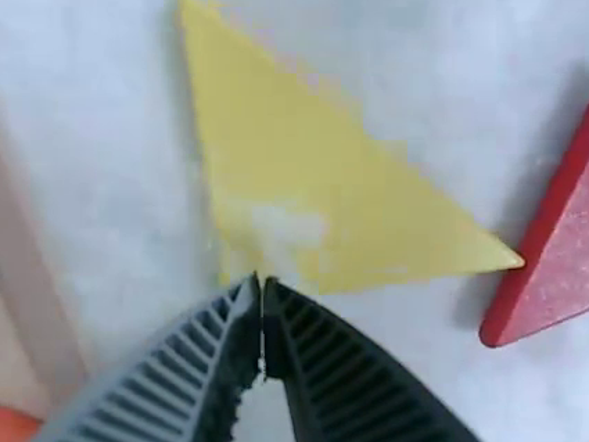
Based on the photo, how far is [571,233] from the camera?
145 millimetres

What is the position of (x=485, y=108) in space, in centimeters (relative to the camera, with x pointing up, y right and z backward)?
(2.5, 4.3, -14.1)

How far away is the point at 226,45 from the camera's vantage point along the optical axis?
0.434 feet

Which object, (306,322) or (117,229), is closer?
(306,322)

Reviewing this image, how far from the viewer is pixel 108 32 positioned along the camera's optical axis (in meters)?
0.13

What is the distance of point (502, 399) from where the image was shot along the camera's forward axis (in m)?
0.16

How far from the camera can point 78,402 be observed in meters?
0.09

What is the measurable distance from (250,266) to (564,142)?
78 millimetres

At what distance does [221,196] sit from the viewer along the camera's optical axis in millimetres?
140

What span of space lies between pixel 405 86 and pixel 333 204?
3.1 centimetres

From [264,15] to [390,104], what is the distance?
0.03 meters

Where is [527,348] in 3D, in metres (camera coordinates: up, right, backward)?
(-0.031, 0.057, -0.155)

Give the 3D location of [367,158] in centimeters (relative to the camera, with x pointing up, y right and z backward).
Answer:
(1.4, 1.7, -14.1)

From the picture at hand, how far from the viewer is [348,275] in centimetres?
14.7

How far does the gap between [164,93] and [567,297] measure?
104mm

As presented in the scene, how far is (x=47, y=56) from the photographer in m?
0.13

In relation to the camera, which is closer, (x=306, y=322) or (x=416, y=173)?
(x=306, y=322)

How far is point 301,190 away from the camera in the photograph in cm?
14.1

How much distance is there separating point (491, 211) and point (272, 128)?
0.180 feet

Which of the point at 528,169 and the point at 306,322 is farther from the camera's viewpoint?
the point at 528,169
